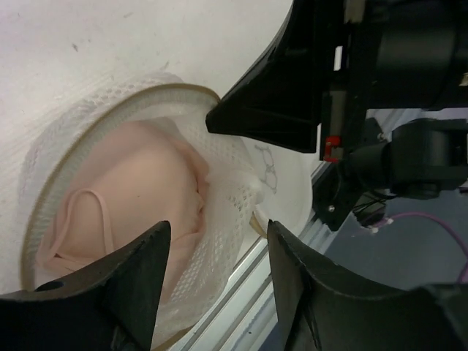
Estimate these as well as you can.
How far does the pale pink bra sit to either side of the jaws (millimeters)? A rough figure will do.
72 mm to the left
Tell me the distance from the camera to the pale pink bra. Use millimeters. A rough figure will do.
233 mm
